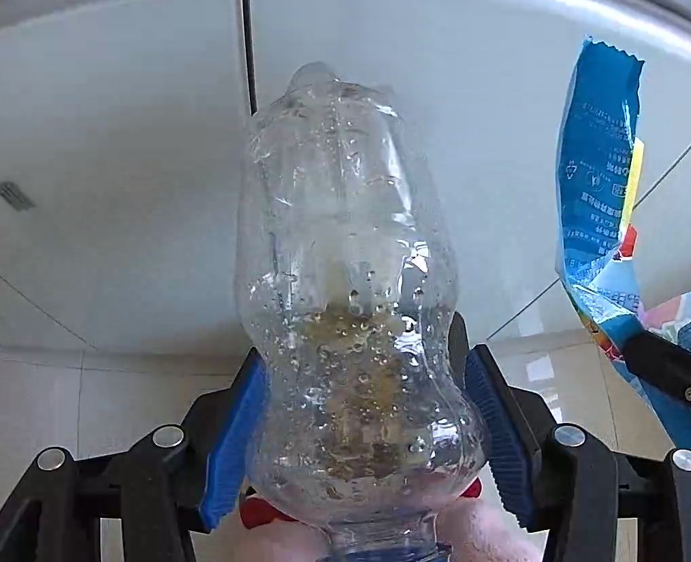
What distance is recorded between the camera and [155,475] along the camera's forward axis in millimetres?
66

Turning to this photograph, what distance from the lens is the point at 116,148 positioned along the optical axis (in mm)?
244

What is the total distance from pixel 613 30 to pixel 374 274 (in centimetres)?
21.4

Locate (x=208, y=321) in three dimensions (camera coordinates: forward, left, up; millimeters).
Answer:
(558, 189, -57)

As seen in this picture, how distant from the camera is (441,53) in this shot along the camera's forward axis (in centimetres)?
19.7

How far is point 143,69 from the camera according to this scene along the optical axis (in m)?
0.190

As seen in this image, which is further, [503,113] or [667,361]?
[503,113]

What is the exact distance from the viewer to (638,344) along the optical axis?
4.71 inches

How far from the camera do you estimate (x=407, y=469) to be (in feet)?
0.261

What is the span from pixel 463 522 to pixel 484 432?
0.490m

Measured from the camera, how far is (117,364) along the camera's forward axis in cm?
75.3

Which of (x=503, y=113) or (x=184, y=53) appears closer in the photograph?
(x=184, y=53)

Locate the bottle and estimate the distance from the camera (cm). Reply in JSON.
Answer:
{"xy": [348, 300], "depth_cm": 9.2}

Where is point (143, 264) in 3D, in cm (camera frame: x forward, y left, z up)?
(39.6, 20.8, 1.4)

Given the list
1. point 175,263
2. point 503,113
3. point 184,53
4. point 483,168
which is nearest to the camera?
point 184,53

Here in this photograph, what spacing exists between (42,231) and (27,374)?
2.042 ft

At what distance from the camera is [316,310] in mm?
93

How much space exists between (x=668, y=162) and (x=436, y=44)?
26.5 centimetres
